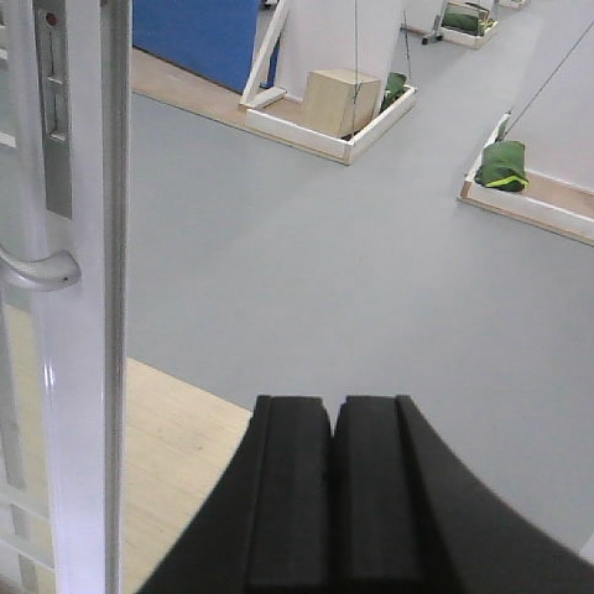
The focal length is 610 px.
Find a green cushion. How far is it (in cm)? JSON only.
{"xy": [500, 172], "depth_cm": 259.9}
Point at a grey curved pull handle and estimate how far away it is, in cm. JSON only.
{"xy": [52, 272], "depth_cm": 51.6}
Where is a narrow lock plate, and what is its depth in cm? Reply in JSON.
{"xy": [57, 102], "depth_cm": 44.2}
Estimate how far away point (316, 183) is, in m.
2.532
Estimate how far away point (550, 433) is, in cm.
158.9
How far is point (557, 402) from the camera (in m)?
1.693
